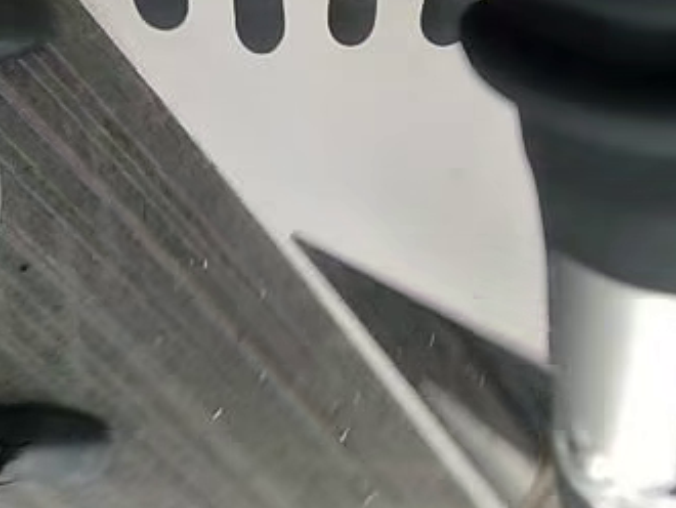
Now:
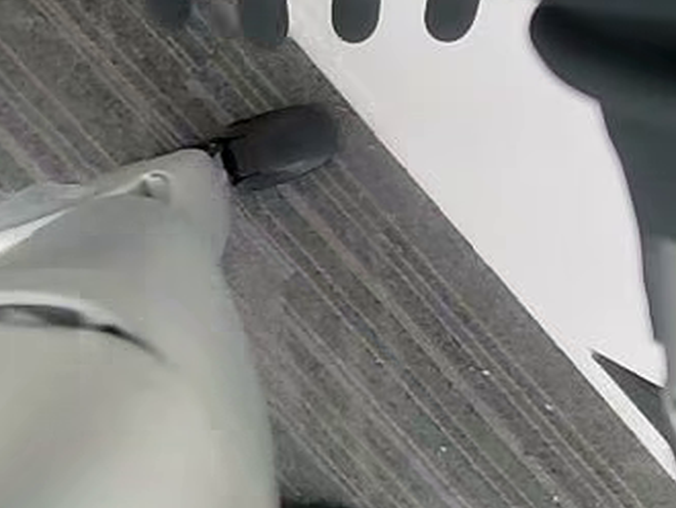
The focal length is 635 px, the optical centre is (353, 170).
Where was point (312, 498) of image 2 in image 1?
[15, 400]
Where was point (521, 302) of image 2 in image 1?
[242, 200]
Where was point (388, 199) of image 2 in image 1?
[109, 93]
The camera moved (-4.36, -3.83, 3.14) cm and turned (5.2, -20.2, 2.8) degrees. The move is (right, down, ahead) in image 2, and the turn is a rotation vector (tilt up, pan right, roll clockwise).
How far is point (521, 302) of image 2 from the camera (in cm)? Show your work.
Match in image 1: (242, 200)
Lens distortion: small
Without the rotation = (242, 200) rotated by (-5.2, 20.2, -2.8) degrees = (471, 259)
Parallax in x = 471 - 521 = -50 px
Pixels from centre = 471 - 353 = 118 px
Depth = (focal length · move right - pixels from centre · move ahead) / parallax = (635 · (-4.36) - 118 · 3.14) / (-50) = (-2768.6 - 370.52) / (-50) = -3139.12 / (-50) = 62.8 cm
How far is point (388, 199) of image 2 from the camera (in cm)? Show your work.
Match in image 1: (109, 93)
Lens distortion: small
Without the rotation = (109, 93) rotated by (-5.2, 20.2, -2.8) degrees = (343, 161)
Parallax in x = 343 - 388 = -45 px
Pixels from centre = 343 - 353 = -10 px
Depth = (focal length · move right - pixels from centre · move ahead) / parallax = (635 · (-4.36) - (-10) · 3.14) / (-45) = (-2768.6 - (-31.4)) / (-45) = -2737.2 / (-45) = 60.8 cm
